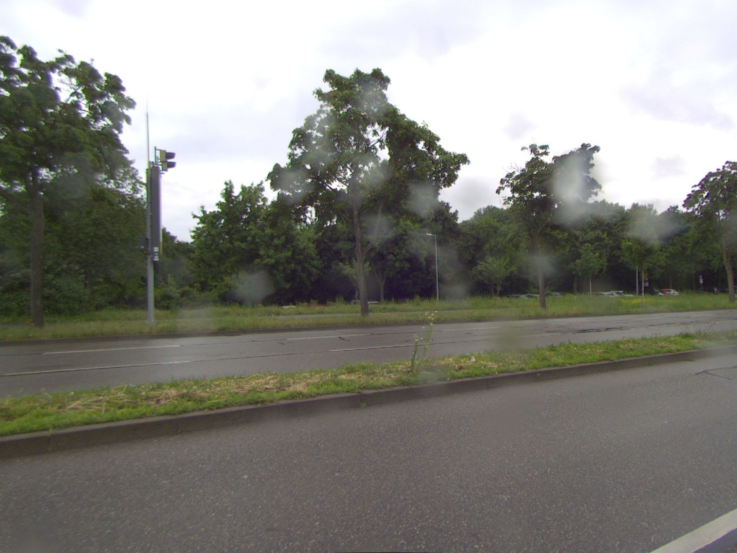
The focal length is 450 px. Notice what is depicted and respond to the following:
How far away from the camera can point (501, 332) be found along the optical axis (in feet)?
45.2

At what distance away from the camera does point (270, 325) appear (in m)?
17.3

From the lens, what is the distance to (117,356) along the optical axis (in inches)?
386

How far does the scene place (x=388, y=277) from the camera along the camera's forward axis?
46339 mm

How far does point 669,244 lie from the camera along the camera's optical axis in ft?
221

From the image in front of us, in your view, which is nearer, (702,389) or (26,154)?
(702,389)

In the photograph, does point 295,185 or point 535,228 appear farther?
point 535,228

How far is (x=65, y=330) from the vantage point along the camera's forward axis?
1447 centimetres

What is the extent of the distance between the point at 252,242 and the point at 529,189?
21040 mm

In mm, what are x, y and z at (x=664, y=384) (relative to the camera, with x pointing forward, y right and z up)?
(6380, 4304, -1504)

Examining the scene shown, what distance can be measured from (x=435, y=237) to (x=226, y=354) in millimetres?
39734

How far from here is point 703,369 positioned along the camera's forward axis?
7.41m

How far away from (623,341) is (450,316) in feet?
41.0

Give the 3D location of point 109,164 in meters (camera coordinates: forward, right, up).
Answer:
(17.17, -9.48, 3.95)

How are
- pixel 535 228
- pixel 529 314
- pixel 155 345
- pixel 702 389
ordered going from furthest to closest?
pixel 535 228
pixel 529 314
pixel 155 345
pixel 702 389

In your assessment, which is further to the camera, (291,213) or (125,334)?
(291,213)

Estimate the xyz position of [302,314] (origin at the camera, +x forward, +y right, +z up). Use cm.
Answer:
(2036, -291, -164)

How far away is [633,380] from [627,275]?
225 feet

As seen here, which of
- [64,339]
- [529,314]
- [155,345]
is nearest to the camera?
[155,345]

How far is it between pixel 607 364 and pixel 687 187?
43550mm

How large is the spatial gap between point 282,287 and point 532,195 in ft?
80.5

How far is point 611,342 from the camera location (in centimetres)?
862

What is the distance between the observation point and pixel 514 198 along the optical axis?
1006 inches
